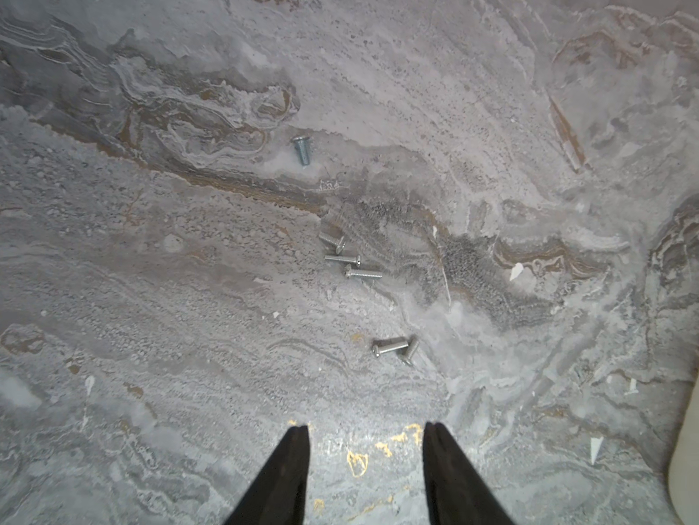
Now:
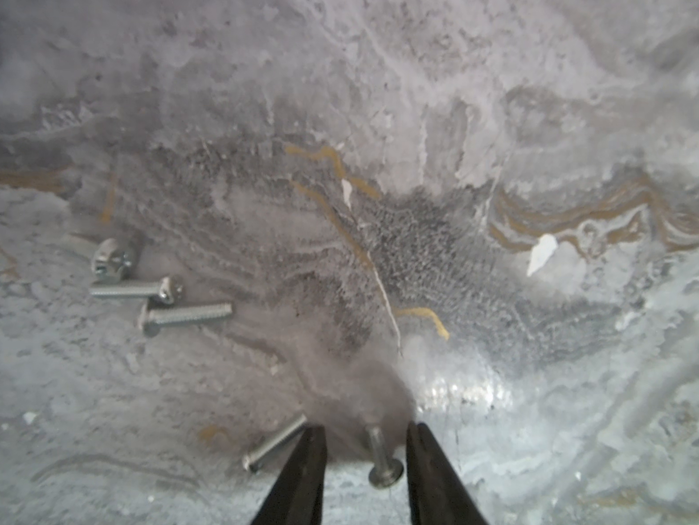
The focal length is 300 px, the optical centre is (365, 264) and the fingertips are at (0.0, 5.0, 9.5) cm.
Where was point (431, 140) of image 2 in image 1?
[471, 215]
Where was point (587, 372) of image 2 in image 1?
[537, 334]
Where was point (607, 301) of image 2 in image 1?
[546, 299]
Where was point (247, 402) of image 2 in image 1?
[376, 323]
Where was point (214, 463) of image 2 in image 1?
[354, 354]
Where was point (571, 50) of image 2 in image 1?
[530, 188]
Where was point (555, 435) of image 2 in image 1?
[521, 367]
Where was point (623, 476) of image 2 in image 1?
[557, 398]
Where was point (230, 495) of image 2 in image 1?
[358, 374]
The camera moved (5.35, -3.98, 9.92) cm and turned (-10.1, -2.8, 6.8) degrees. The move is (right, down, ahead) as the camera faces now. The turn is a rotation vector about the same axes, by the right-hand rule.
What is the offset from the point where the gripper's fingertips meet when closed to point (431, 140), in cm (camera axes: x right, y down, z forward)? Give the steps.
Match in image 1: (471, 215)
Lens distortion: small
Corrected for the turn = (471, 215) rotated by (10.1, 2.8, -6.8) degrees = (483, 143)
Shift in x = 483 - 431 = 52 px
Pixels from centre = 483 - 365 = 118 px
Depth = (focal length * move right - pixels from centre * move ahead) / shift = (300 * 5.35 - 118 * 9.92) / 52 = (1605 - 1170.56) / 52 = 434.44 / 52 = 8.4 cm
Right of the camera: about 1.8 cm
Down from the camera: about -3.3 cm
From the fingertips = (right, down, depth) - fingertips = (1.8, -3.3, 8.4) - (0.0, 5.0, 9.5) = (1.8, -8.3, -1.1) cm
Between the fingers? no
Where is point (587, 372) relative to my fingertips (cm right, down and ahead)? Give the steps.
Match in image 1: (537, 334)
Lens distortion: small
Corrected for the turn = (537, 334) rotated by (10.1, 2.8, -6.8) degrees = (558, 260)
Shift in y = 260 - 372 = -112 px
Pixels from centre = 260 - 264 = -4 px
Depth = (focal length * move down - pixels from centre * move ahead) / shift = (300 * (-3.98) - (-4) * 9.92) / (-112) = (-1194 - (-39.68)) / (-112) = -1154.32 / (-112) = 10.3 cm
Right of the camera: about 7.6 cm
Down from the camera: about 3.4 cm
From the fingertips = (right, down, depth) - fingertips = (7.6, 3.4, 10.3) - (0.0, 5.0, 9.5) = (7.6, -1.6, 0.8) cm
Between the fingers? no
